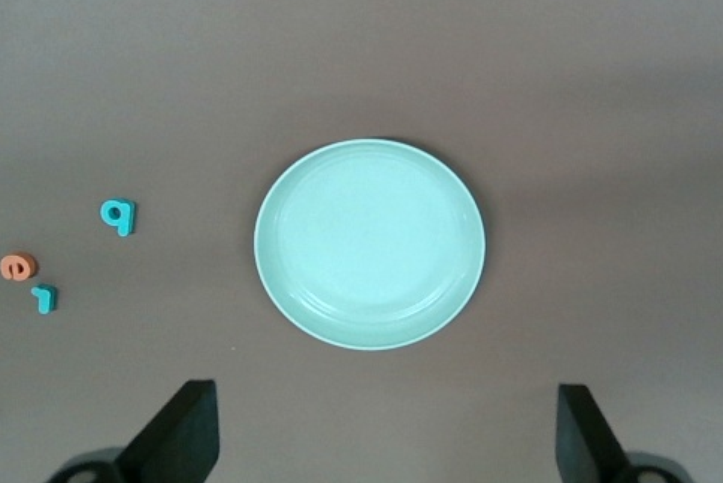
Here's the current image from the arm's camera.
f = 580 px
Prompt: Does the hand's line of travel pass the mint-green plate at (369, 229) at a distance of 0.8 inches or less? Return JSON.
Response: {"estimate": false}

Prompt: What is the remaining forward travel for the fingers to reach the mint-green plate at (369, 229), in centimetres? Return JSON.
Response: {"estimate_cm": 35.4}

